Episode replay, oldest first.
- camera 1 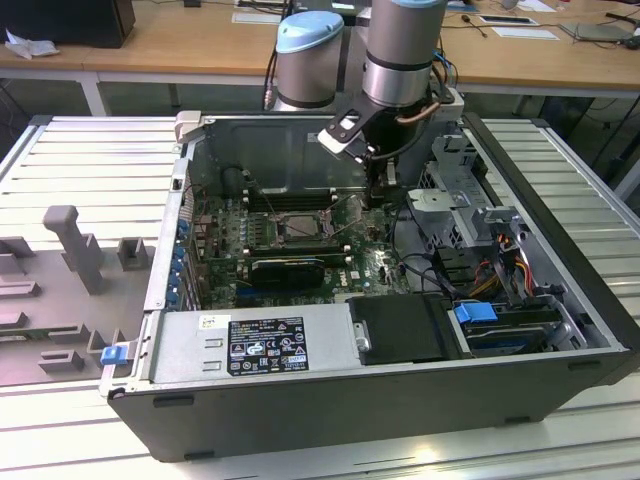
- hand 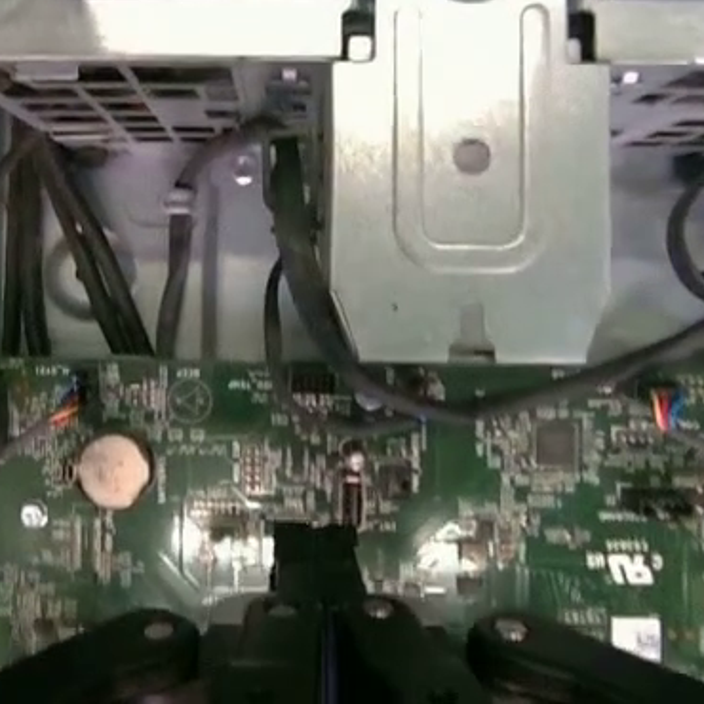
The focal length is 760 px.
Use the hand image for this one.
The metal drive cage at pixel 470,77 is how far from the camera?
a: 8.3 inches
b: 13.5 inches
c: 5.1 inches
c: 5.1 inches
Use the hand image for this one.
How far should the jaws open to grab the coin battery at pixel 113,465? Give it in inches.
0.8 inches
